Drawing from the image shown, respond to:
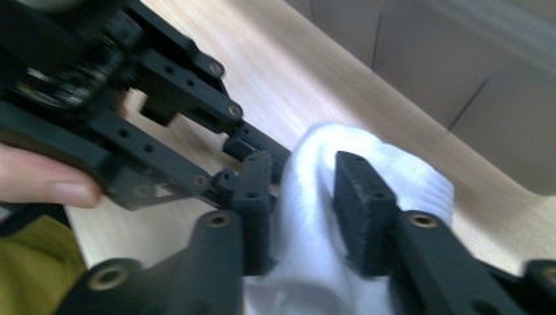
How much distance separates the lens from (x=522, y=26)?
0.289ft

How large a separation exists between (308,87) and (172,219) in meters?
0.118

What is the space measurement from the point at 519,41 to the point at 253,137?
0.105 metres

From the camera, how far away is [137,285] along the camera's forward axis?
0.173ft

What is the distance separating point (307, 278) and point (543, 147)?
113mm

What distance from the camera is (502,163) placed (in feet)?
0.460

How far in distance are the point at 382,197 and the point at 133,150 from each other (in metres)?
0.085

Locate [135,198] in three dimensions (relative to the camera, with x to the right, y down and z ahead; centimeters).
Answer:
(-5.2, 1.5, 10.4)

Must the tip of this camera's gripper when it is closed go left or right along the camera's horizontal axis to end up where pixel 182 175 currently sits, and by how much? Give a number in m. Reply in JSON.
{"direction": "left", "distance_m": 0.046}

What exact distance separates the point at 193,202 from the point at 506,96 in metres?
0.158

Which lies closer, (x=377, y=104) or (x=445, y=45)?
(x=445, y=45)

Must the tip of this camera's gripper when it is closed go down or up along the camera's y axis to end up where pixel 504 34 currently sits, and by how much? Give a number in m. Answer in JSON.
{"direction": "up", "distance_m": 0.046}

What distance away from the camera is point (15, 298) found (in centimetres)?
19.4

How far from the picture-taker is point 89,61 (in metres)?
0.101

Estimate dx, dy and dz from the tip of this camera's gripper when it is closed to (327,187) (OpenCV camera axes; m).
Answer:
(0.007, 0.003, -0.019)

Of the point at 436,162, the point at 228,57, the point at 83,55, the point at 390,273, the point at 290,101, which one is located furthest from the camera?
the point at 228,57

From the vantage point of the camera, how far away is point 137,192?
10.3 cm

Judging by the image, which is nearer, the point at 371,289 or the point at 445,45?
the point at 371,289

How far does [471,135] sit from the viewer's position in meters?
0.145

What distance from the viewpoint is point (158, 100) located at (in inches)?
5.42

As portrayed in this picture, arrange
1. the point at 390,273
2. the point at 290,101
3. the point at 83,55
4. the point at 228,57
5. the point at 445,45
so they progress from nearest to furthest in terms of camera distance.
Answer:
the point at 390,273 → the point at 83,55 → the point at 445,45 → the point at 290,101 → the point at 228,57

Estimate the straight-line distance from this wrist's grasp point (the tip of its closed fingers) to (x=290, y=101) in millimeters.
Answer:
84

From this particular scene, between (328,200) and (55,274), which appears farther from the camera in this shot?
(55,274)

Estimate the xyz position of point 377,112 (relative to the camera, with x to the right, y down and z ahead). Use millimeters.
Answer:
(60, -27, 172)

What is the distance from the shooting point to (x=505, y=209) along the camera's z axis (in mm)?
139

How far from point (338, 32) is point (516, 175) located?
12.7 cm

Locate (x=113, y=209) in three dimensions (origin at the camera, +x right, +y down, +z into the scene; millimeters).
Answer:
(-100, 32, 172)
